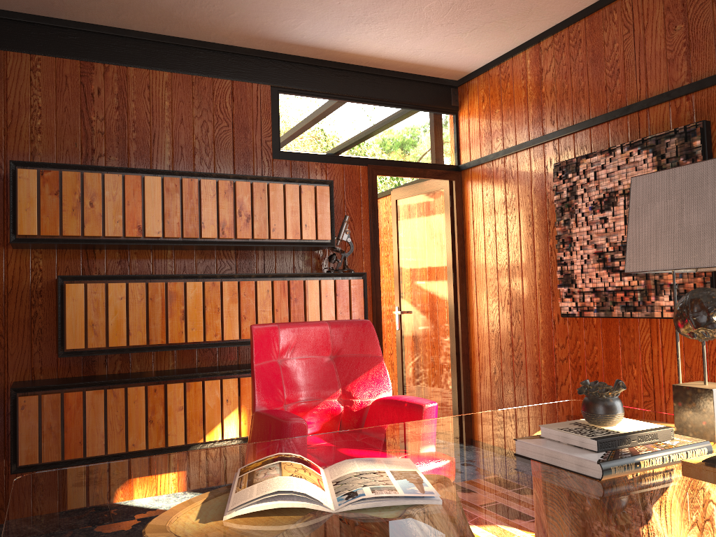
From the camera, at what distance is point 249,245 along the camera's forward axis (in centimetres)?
338

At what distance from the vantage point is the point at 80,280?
118 inches

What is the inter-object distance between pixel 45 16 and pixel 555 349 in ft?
10.9

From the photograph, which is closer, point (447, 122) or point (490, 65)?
point (490, 65)

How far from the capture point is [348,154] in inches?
159

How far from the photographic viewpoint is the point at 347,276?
364cm

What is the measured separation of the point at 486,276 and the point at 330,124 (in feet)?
4.73

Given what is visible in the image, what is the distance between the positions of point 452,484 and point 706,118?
2.26 m

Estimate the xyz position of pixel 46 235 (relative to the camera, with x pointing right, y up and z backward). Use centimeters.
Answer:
(-147, 16, -293)

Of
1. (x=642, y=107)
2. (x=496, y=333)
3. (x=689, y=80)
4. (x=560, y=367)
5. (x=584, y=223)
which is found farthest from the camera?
(x=496, y=333)

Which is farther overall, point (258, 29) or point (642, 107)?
point (258, 29)

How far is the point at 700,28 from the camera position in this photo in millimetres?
2778

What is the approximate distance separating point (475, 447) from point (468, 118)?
3.10 meters

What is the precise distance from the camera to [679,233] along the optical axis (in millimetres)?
1627

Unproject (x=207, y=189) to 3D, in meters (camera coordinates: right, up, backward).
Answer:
(-0.80, 0.42, -3.27)

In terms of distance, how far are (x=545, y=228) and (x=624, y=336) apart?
80 cm

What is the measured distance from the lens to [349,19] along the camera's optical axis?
3.39 m

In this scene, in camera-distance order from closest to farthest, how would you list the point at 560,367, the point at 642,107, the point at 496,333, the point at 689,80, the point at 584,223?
the point at 689,80 < the point at 642,107 < the point at 584,223 < the point at 560,367 < the point at 496,333

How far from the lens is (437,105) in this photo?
171 inches

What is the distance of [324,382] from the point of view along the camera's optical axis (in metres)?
2.67

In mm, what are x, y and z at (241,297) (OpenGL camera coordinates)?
(-624, -155, -3321)

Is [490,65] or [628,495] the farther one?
[490,65]

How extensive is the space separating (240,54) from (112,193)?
1.23m
